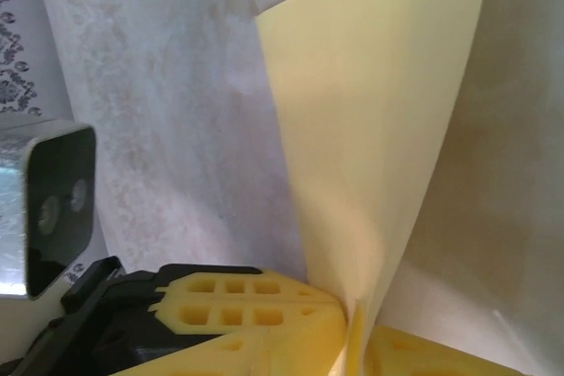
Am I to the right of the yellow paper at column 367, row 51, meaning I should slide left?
No
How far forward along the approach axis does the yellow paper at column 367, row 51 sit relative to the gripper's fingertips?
~4.2 cm
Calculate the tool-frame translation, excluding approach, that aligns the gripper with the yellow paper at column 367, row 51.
Right: 1.3 cm, up: 6.2 cm
